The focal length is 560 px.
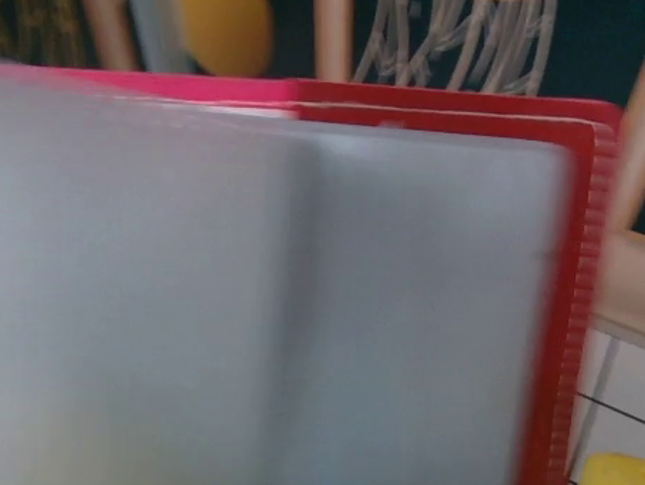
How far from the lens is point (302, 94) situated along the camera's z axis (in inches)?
3.14

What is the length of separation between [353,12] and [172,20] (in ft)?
0.912

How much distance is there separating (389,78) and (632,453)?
46.8 cm

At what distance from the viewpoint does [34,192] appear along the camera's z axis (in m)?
0.076

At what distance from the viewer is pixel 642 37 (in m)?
0.482

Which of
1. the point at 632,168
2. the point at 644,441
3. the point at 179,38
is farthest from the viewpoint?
the point at 179,38

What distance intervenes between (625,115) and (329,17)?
0.334 m

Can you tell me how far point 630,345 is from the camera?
60.0 centimetres

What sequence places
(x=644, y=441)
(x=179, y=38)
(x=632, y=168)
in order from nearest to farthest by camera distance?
(x=644, y=441)
(x=632, y=168)
(x=179, y=38)

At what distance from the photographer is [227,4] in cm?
72.3

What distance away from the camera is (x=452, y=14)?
0.568 metres

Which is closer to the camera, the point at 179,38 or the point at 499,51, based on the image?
the point at 499,51

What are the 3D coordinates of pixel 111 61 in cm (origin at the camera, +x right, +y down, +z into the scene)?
(-27.1, -23.2, 75.3)

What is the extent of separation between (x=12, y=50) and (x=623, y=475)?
725 millimetres

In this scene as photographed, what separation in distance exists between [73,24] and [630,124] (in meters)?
0.627

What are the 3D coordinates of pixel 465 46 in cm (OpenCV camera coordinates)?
(14.7, -20.0, 57.7)

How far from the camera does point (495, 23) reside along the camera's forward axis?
54.8 centimetres

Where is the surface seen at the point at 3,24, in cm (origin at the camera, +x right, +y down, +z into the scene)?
(-33.7, -22.9, 62.7)

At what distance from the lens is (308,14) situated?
2.177 feet

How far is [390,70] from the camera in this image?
643 mm

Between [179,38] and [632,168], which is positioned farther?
[179,38]

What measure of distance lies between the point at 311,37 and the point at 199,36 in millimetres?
185
